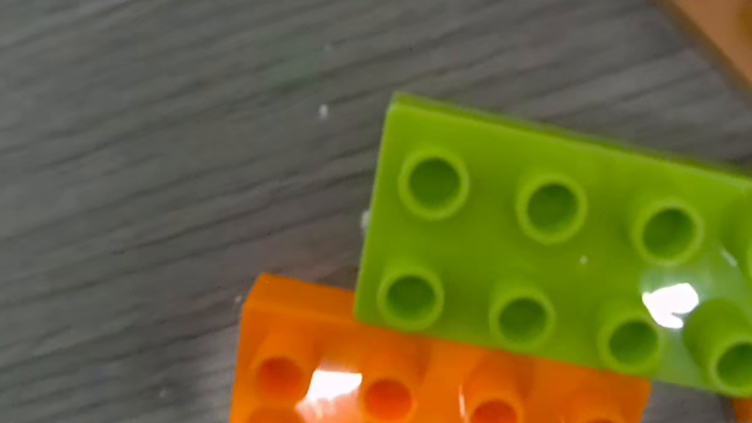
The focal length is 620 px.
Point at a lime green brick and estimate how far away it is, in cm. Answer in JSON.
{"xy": [572, 248], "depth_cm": 8.5}
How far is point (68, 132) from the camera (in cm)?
9.4
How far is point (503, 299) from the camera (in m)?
0.082
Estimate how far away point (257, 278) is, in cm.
10.0
